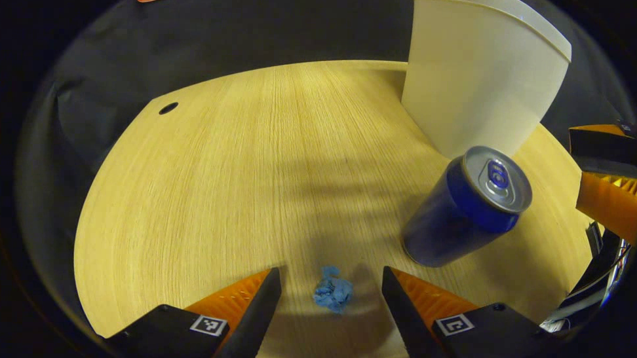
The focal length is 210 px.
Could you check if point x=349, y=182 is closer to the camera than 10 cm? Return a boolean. false
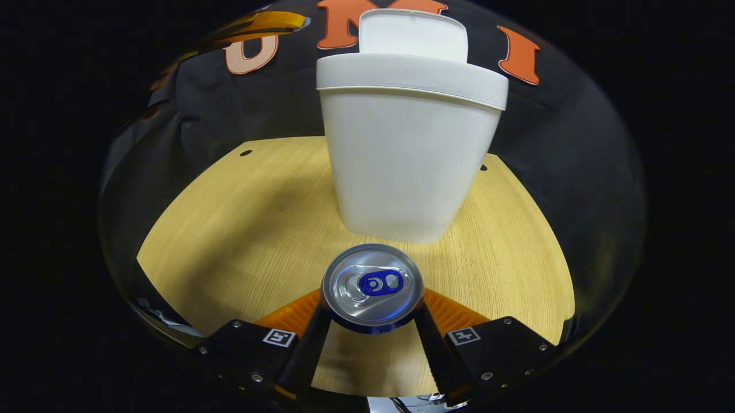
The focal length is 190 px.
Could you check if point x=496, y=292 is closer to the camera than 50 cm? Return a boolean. true
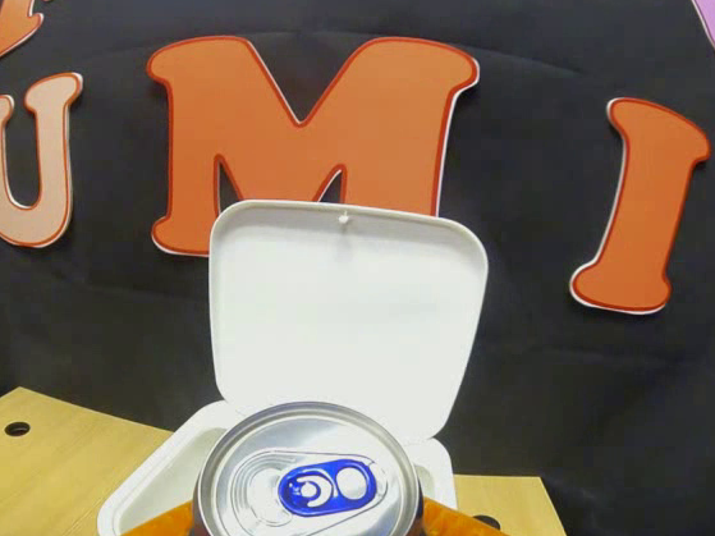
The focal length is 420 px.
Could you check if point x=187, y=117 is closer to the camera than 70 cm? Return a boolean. true
